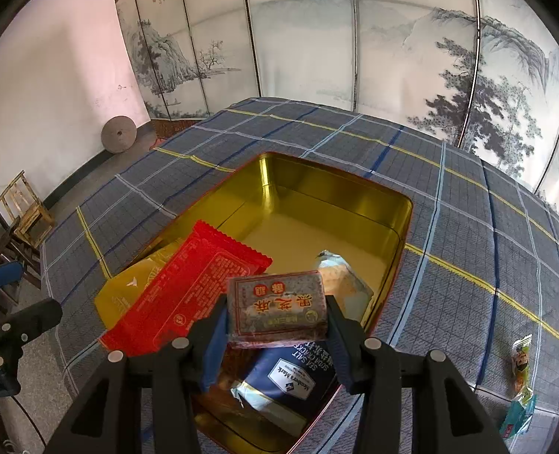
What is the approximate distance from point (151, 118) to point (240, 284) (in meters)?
2.348

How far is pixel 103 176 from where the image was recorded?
6.038ft

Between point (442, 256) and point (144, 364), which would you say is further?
point (442, 256)

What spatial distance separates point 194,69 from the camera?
114.8 cm

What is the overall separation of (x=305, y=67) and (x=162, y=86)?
1228 mm

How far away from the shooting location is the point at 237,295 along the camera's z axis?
0.346ft

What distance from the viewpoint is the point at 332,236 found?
22.6 centimetres

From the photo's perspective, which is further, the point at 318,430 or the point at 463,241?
the point at 463,241

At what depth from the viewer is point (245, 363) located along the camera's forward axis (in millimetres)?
103

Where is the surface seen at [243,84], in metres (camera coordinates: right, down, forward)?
(-0.192, -0.793, 1.071)

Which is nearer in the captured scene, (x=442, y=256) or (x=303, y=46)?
(x=442, y=256)

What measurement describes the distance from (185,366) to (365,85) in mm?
1060

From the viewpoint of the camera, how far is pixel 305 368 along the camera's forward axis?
110 mm

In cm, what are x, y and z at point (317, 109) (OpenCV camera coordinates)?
(9.4, -29.0, 50.2)

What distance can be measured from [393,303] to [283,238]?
0.122 metres

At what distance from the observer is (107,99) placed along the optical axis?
71.10 inches

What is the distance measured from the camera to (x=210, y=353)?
0.238ft
